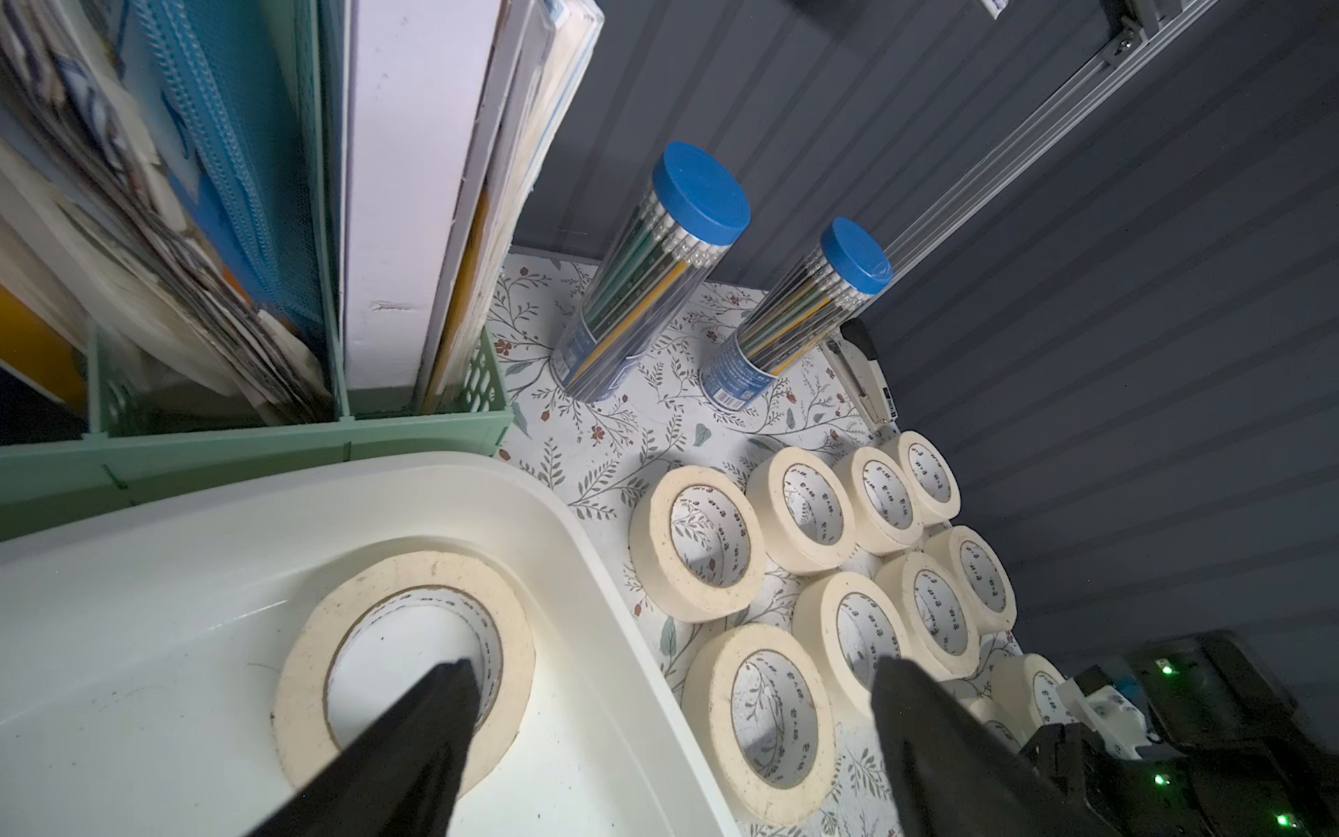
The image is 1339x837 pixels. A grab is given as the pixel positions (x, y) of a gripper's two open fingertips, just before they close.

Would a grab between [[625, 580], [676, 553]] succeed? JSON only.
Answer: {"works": true}

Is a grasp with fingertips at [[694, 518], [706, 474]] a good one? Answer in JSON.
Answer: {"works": true}

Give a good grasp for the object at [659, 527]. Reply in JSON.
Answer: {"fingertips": [[624, 594], [699, 571]]}

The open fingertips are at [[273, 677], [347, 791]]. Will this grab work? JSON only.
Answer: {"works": false, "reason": "off_balance"}

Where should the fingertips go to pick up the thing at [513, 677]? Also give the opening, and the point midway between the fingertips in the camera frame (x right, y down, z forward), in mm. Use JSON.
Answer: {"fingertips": [[257, 707], [354, 682]], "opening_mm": 38, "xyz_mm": [-179, 128, 233]}

